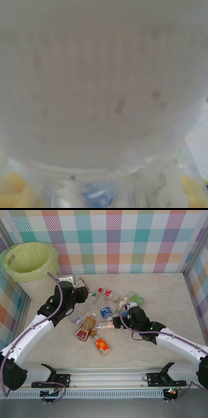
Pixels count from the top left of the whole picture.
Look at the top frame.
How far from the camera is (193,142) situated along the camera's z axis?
58.6 cm

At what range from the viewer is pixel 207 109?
74.2 cm

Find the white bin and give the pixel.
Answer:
(95, 86)

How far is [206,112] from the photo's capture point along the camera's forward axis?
28.58 inches

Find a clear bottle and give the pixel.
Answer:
(147, 182)

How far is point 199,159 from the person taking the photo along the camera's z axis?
1.821ft
